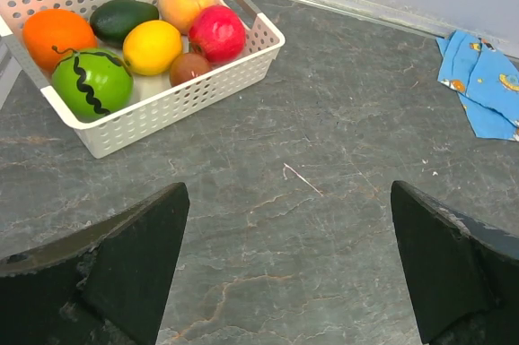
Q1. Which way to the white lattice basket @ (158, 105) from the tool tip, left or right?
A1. left

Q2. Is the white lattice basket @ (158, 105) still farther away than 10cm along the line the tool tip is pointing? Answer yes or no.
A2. yes

